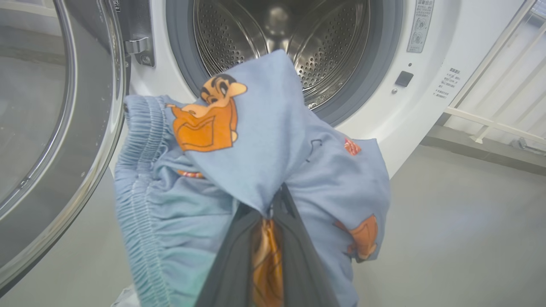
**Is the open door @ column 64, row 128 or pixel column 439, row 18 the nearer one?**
open door @ column 64, row 128

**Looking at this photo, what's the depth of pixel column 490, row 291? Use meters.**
0.551

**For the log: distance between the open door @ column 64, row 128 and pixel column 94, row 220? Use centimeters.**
39.0

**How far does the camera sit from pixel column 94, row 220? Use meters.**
0.457

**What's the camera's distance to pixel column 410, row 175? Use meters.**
0.930

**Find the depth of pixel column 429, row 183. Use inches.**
36.2

